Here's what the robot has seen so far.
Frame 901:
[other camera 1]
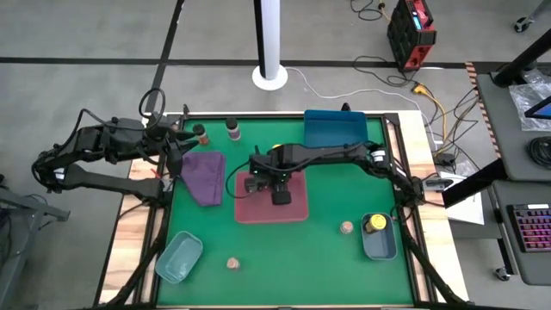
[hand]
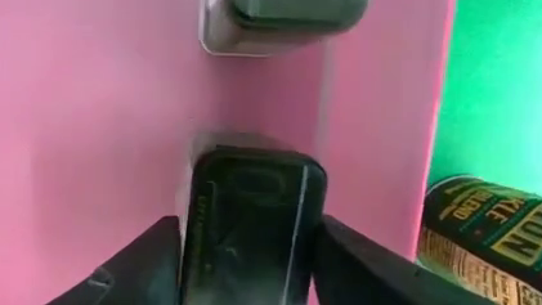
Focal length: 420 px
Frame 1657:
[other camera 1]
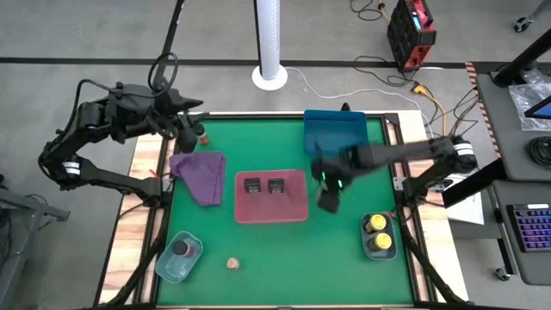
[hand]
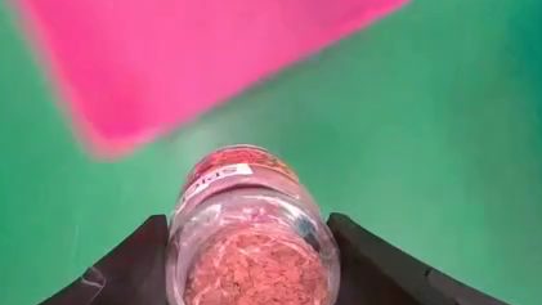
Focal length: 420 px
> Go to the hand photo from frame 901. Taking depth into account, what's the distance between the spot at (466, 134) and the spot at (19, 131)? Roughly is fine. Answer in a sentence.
The 3D distance between the spot at (466, 134) and the spot at (19, 131) comes to 195 millimetres.
